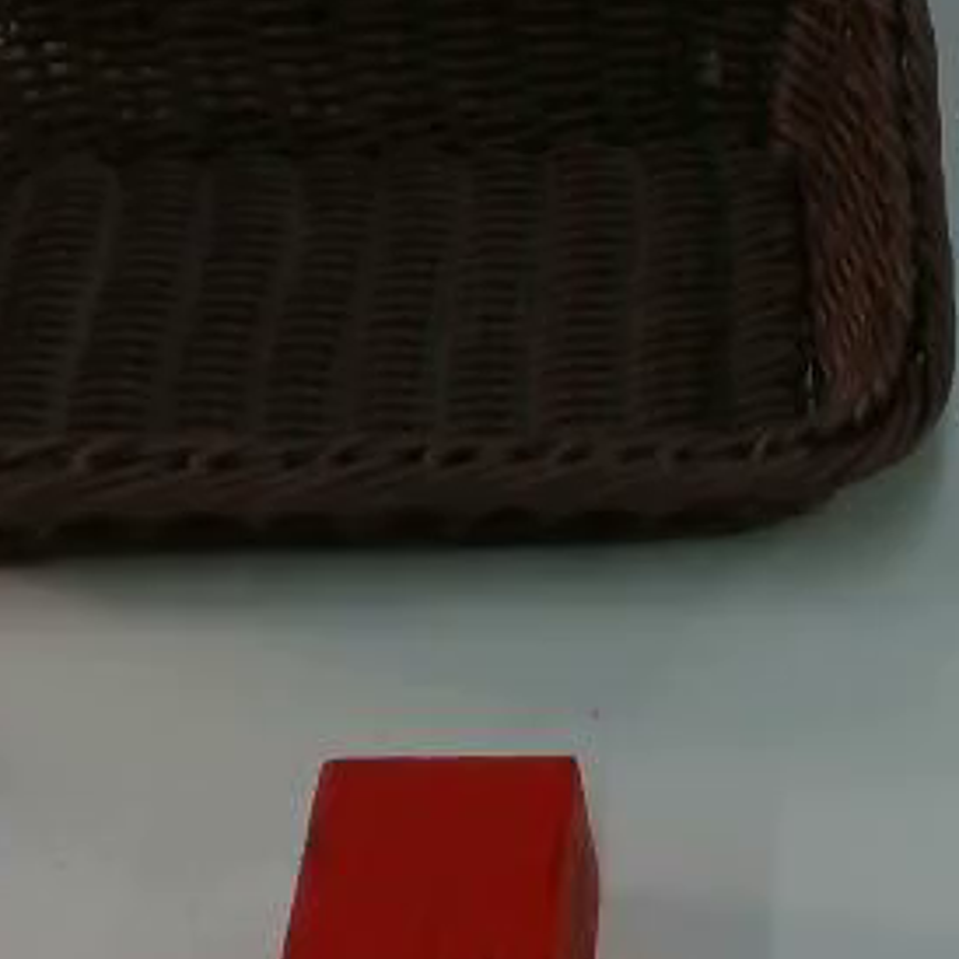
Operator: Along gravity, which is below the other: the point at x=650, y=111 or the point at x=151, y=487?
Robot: point at x=650, y=111
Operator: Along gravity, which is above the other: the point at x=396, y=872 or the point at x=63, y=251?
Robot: point at x=396, y=872
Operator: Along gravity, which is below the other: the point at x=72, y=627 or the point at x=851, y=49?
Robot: point at x=72, y=627
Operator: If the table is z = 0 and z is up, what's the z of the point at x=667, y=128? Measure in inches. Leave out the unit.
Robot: 0.6
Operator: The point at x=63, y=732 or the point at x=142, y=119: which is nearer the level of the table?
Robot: point at x=63, y=732
